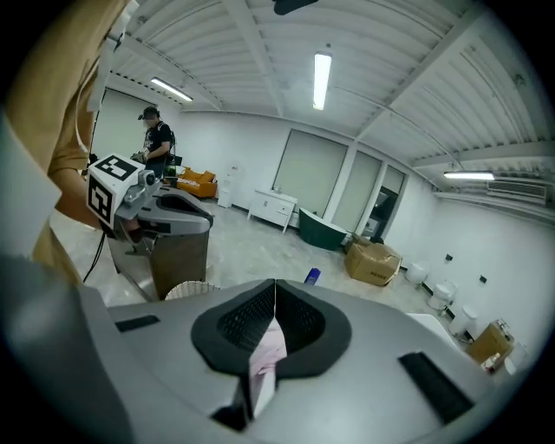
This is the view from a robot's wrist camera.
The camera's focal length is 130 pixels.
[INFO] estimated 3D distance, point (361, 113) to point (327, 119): 0.87 meters.
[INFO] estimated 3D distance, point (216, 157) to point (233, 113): 1.46 meters.
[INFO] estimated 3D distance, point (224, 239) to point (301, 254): 1.37 meters.
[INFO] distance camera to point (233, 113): 3.22 meters.
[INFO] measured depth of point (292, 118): 2.75 meters.
